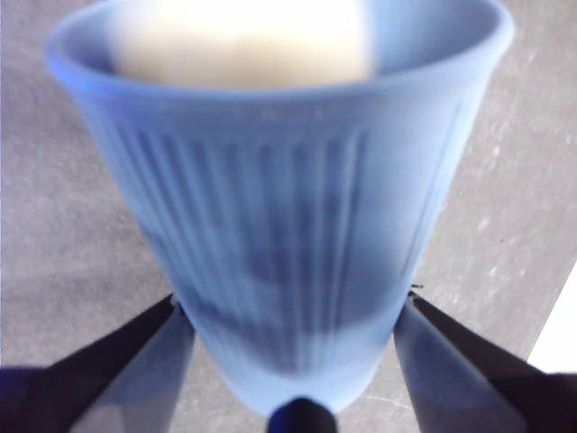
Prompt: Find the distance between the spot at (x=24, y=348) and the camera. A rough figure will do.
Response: about 7 inches

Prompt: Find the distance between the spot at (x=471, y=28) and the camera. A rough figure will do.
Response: about 3 inches

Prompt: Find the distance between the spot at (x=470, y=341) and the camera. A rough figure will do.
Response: about 4 inches

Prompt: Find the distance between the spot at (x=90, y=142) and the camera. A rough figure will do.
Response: about 6 inches

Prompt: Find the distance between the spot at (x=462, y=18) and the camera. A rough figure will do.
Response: about 3 inches

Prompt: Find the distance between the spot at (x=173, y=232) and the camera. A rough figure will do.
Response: about 3 inches

